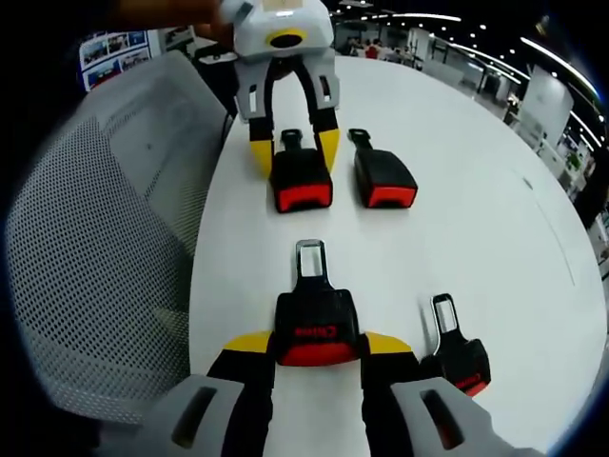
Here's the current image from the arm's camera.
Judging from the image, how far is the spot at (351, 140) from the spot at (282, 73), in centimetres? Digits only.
13.9
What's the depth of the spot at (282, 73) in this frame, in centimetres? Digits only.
16.7
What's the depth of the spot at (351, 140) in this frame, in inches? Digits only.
10.4
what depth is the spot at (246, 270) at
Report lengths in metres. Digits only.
0.158
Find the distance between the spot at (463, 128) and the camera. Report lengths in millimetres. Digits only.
359
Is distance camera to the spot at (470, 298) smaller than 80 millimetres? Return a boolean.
false
